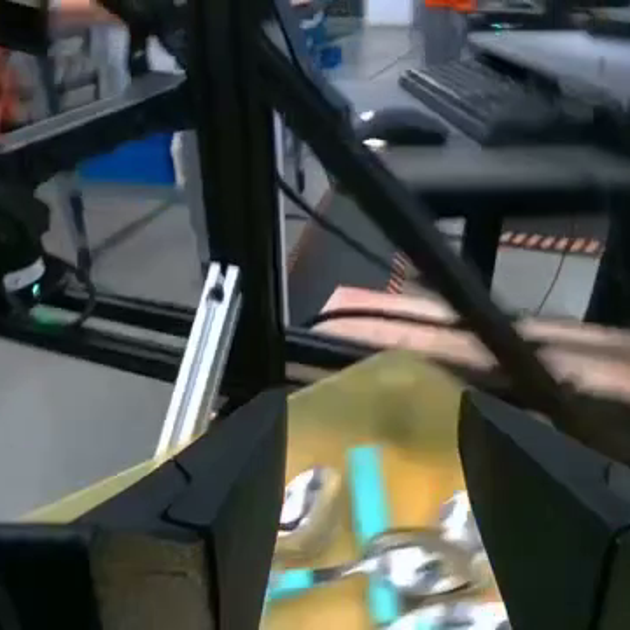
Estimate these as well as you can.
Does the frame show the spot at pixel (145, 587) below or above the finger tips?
In the frame, the spot at pixel (145, 587) is below the finger tips.

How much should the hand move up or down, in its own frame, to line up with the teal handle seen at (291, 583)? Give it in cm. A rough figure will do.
You'd move 16 cm down.

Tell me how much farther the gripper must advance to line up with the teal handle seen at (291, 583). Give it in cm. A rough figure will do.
11 cm or so.

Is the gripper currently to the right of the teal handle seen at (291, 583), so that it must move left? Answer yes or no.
yes

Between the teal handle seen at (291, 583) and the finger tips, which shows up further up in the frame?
The finger tips are further up in the frame.

